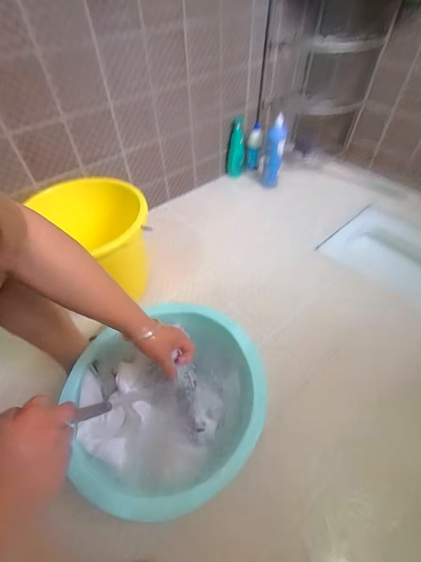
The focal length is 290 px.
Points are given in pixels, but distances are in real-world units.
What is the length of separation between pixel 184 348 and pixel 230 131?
954 mm

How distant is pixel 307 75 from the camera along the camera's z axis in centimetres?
119.8

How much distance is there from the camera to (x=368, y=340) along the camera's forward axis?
1.193 m

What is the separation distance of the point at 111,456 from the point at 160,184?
0.956m

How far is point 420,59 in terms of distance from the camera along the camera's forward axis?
0.927 meters

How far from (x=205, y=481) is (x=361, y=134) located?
133.6 cm

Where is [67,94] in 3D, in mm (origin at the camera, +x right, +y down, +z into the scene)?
(-375, -488, 748)

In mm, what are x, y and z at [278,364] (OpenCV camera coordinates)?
(280, 339, 1166)

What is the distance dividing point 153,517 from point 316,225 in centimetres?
97.2

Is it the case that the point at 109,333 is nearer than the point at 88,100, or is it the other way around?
the point at 109,333

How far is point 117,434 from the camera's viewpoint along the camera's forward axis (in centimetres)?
51.8

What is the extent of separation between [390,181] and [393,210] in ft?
0.651

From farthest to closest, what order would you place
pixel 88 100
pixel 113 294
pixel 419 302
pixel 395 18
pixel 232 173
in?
pixel 232 173 > pixel 419 302 > pixel 395 18 > pixel 88 100 > pixel 113 294

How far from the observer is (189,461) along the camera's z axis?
1.627 feet

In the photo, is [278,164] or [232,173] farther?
[232,173]

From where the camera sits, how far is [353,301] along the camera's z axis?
1.140 m

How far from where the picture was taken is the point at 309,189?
1142 millimetres

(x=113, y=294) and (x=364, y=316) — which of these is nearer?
(x=113, y=294)

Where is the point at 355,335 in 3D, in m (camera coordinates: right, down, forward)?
(0.607, 0.226, 1.192)

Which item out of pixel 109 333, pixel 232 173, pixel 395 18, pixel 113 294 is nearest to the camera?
pixel 113 294

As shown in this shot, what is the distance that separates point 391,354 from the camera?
46.85 inches

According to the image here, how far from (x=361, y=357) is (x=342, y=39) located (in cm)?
118.2

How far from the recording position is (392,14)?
2.850ft
